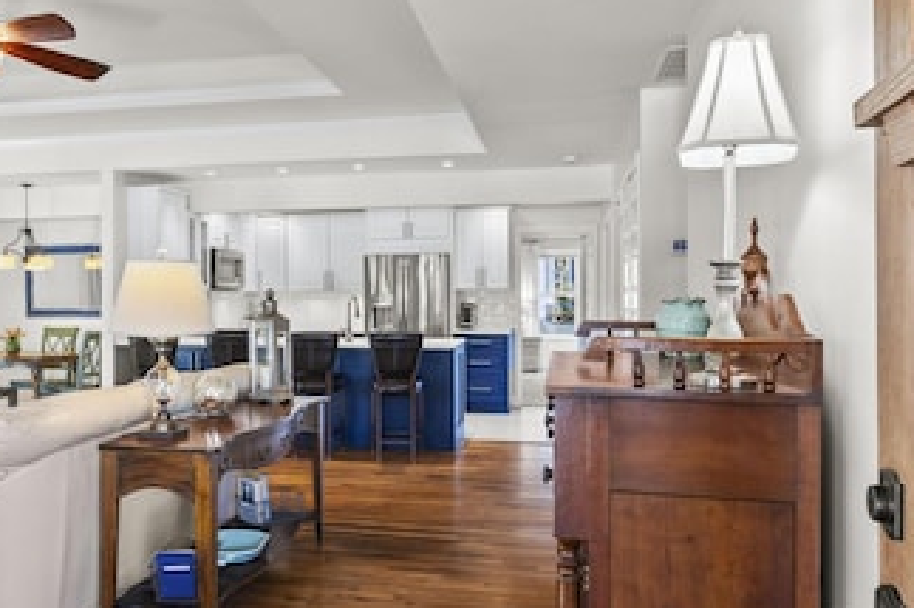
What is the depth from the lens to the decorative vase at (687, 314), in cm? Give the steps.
Edges: (655, 320), (711, 320)
Real size across the view ≈ 12.8 cm
Size in pixels = 711 - 655 = 56 px
Focal length ≈ 840 px
Depth = focal length × real size / size in pixels = 840 × 12.8 / 56 = 192.0 cm
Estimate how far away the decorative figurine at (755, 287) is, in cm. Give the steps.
Edges: (751, 219), (801, 338)
Real size across the view ≈ 30.2 cm
Size in pixels = √((801 - 751)² + (338 - 219)²) = 129 px
Depth = focal length × real size / size in pixels = 840 × 30.2 / 129 = 196.7 cm
